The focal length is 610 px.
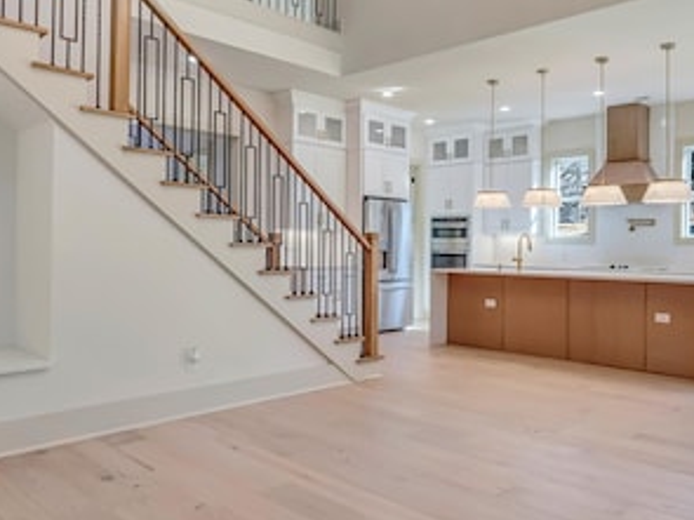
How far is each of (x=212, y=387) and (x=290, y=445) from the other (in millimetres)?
900

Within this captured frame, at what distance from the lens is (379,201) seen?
7456 mm

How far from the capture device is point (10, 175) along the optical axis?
13.3 ft

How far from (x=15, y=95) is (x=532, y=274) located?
475 centimetres

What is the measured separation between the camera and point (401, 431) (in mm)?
3720

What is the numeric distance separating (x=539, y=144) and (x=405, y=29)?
3279 mm

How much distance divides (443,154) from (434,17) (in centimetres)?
368

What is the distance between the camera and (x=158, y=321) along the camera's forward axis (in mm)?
3897

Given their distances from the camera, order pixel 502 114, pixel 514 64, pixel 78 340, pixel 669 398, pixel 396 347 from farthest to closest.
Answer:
pixel 502 114 → pixel 396 347 → pixel 514 64 → pixel 669 398 → pixel 78 340

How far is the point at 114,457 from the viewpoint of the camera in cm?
329

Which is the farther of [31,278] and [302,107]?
[302,107]

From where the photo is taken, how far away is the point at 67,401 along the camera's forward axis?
11.6 ft

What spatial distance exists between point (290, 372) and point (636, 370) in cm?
310

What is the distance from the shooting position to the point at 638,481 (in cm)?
294

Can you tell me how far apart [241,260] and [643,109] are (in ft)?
17.1

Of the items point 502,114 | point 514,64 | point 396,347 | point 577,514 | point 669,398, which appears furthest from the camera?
point 502,114

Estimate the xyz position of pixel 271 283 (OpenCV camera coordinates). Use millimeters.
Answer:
(-532, 158, 4415)

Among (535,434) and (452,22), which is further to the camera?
(452,22)

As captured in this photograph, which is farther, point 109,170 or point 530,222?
point 530,222

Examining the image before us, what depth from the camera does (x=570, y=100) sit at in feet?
23.3

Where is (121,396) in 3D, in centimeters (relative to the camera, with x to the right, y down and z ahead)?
(-134, 80, 374)

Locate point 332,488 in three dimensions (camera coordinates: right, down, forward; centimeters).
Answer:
(-6, 105, 288)

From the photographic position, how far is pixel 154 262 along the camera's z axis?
3.85 meters
